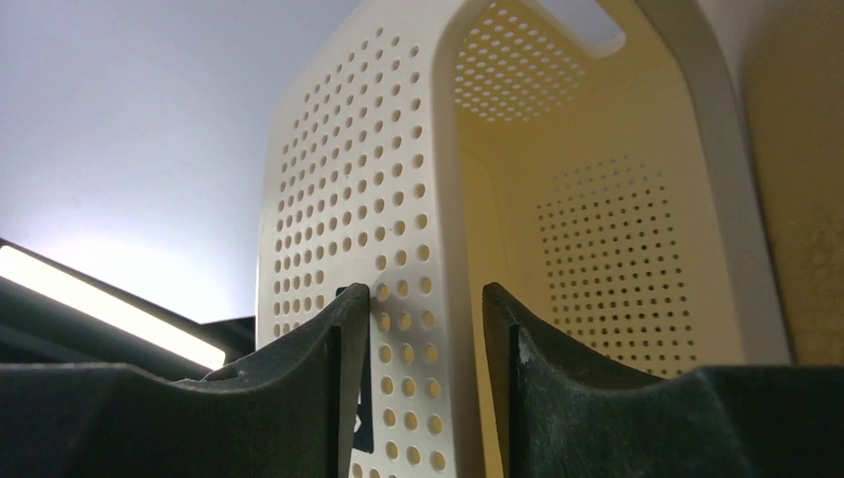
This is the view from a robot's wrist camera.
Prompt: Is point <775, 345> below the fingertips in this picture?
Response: Yes.

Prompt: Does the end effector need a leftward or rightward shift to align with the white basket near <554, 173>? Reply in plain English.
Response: Right, that's it.

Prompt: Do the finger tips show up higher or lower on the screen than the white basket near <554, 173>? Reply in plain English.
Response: The finger tips are lower in the picture.

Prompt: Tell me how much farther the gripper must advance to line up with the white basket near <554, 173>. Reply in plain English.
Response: About 155 millimeters along the axis.

